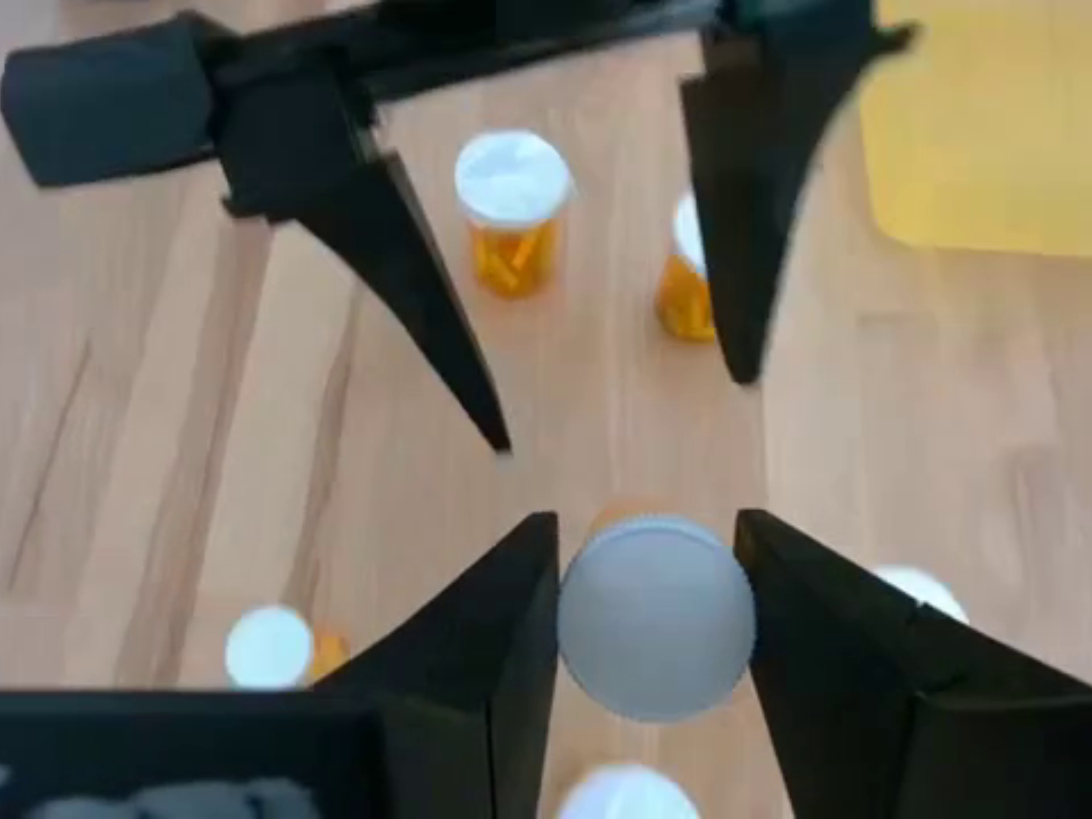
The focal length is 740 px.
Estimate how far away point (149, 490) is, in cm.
30.6
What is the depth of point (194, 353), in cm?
32.9
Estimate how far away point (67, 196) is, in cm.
35.5
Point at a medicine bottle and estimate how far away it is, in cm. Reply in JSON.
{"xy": [654, 619], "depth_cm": 9.4}
